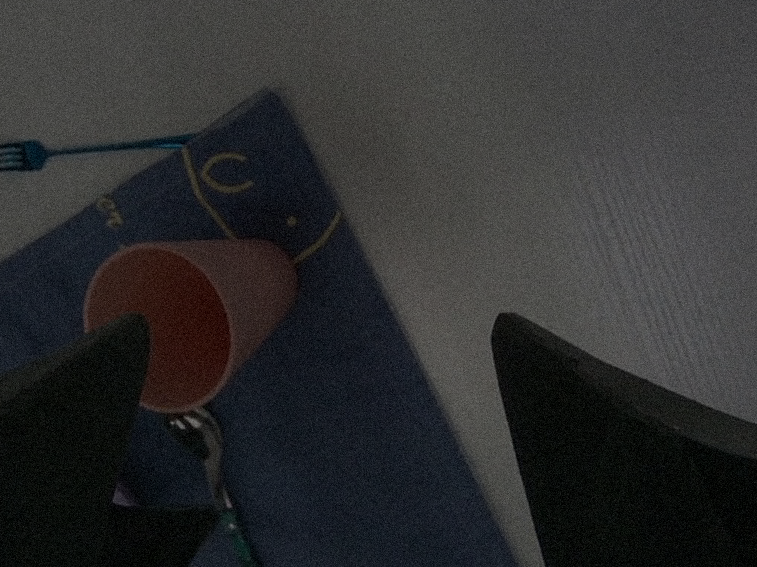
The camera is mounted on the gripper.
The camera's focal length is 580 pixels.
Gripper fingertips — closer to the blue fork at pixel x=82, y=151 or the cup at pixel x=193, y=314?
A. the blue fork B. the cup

B

